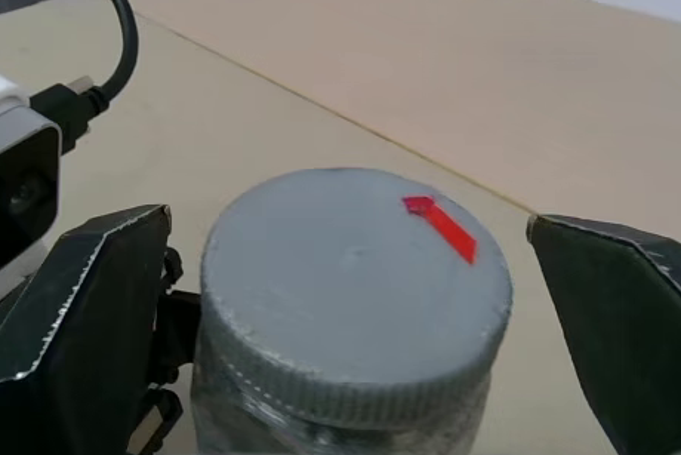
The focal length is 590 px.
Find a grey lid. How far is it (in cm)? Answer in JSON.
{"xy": [345, 313], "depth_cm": 7.9}
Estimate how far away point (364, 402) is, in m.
0.073
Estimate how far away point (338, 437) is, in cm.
7.6
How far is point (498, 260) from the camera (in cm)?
9.7
